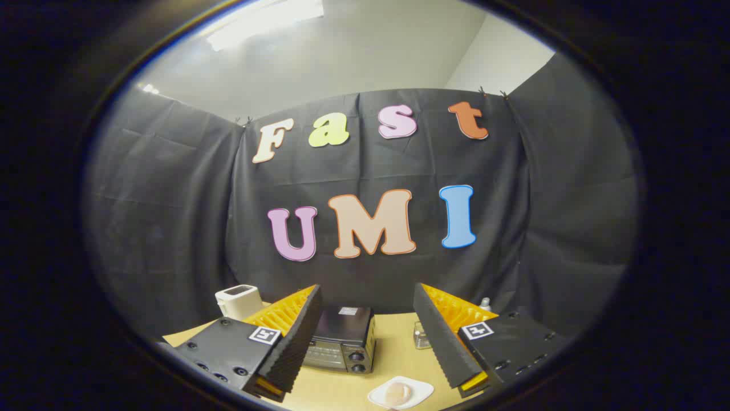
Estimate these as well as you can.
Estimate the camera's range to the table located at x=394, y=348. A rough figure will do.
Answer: Roughly 46 centimeters.
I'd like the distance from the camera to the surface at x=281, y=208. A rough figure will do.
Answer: Estimated at 86 centimeters.
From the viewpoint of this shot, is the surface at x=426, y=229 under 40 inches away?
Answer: Yes.
